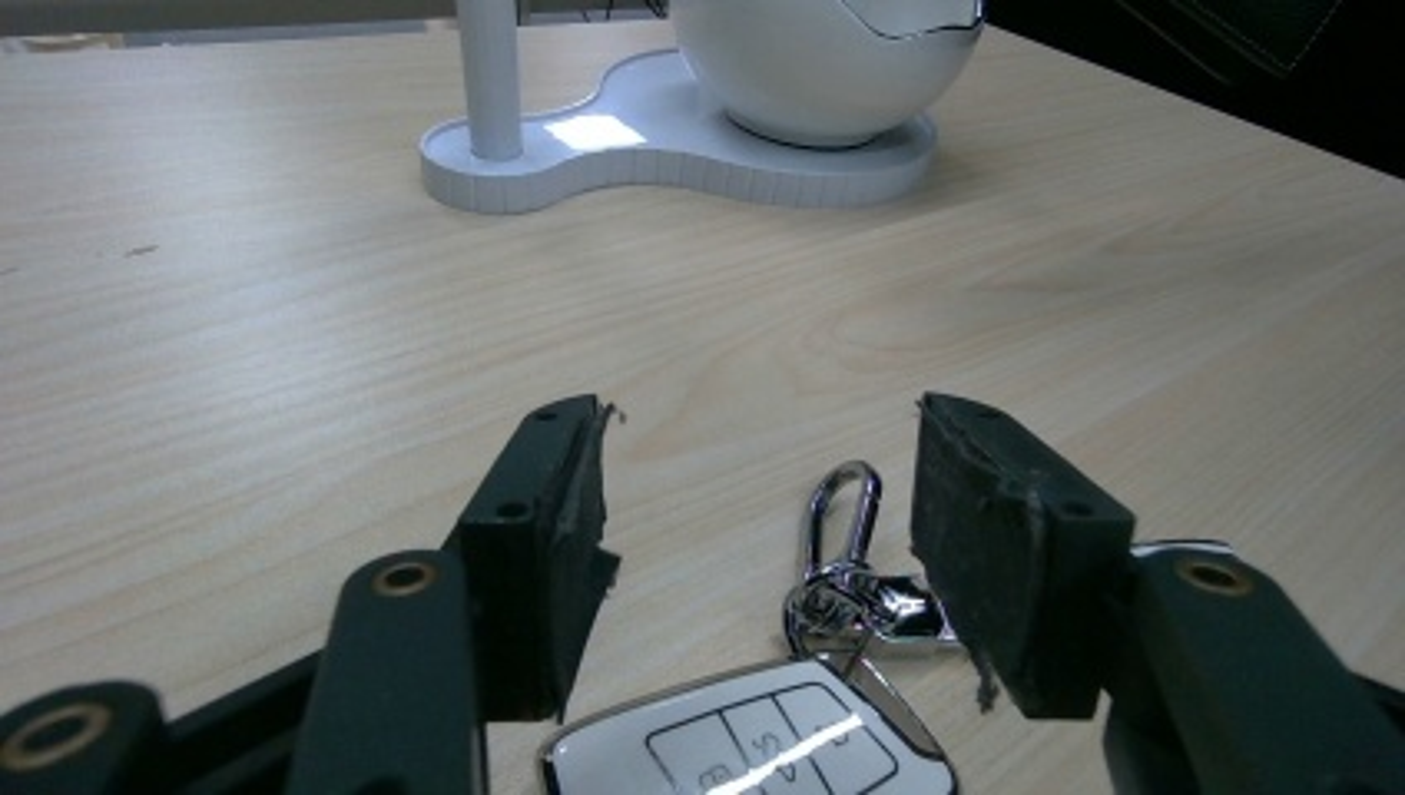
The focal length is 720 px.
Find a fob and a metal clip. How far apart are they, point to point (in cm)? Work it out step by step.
Fob: at (777, 730), depth: about 11.9 cm
Metal clip: at (849, 604), depth: about 14.3 cm
Gap in the image plane: about 2.2 cm
Depth gap = 14.3 - 11.9 = 2.4 cm
Total distance = sqrt(gap in the image plane^2 + depth gap^2) = sqrt(2.2^2 + 2.4^2) = 3.3 cm
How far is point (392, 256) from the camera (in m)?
0.241
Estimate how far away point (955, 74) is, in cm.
29.7
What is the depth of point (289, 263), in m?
0.230
